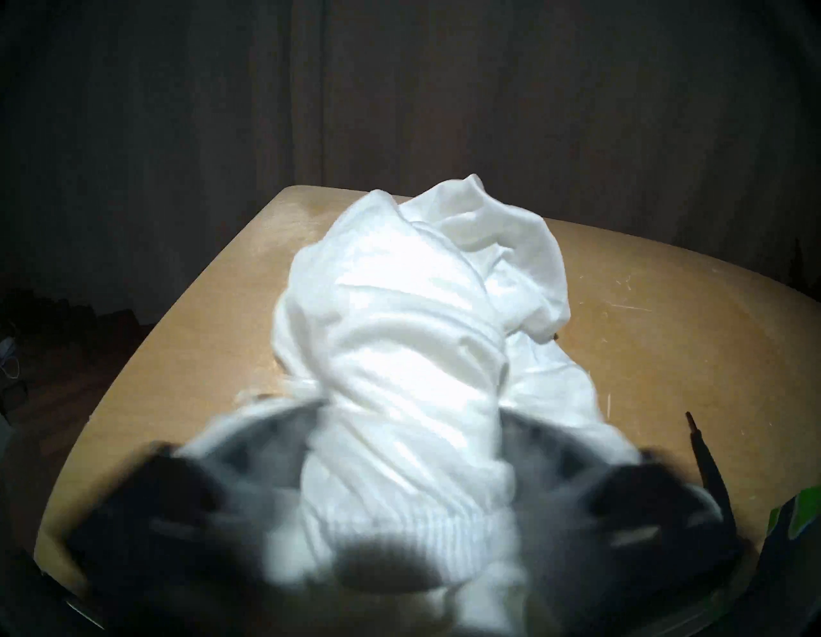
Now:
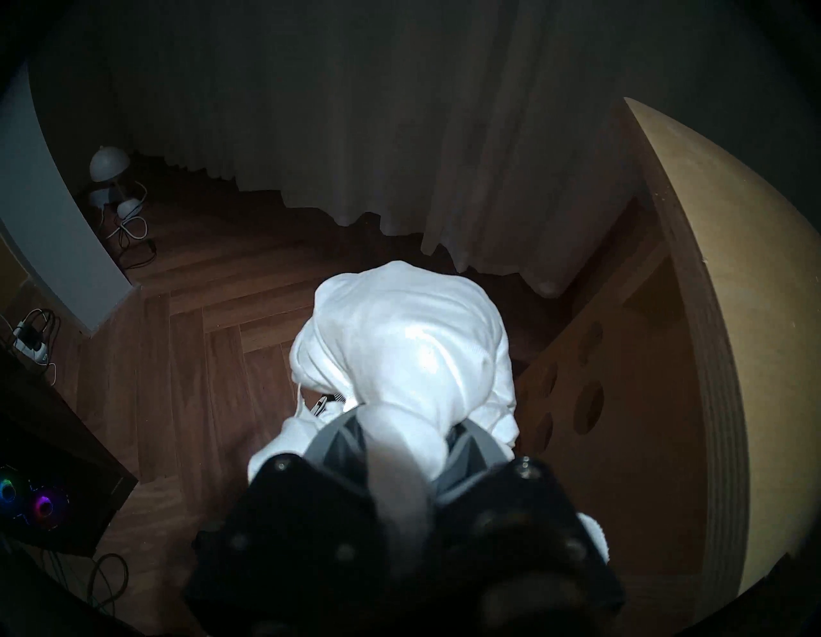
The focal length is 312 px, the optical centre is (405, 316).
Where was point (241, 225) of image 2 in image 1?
[97, 352]
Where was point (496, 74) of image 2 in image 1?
[293, 171]
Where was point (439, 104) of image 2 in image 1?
[254, 206]
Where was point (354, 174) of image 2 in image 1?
hidden
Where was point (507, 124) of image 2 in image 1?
hidden
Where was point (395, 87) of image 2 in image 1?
[209, 198]
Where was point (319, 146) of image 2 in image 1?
[157, 262]
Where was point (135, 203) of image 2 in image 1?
[10, 342]
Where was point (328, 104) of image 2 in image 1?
[153, 223]
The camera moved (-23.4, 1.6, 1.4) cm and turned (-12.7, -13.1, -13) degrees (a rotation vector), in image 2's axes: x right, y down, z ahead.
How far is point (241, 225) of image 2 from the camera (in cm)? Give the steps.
Same point in image 1: (97, 352)
Lens distortion: too large to triangulate
Depth ≈ 115.0 cm
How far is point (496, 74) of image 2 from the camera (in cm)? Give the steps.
Same point in image 1: (293, 171)
Lens distortion: too large to triangulate
Depth ≈ 69.5 cm
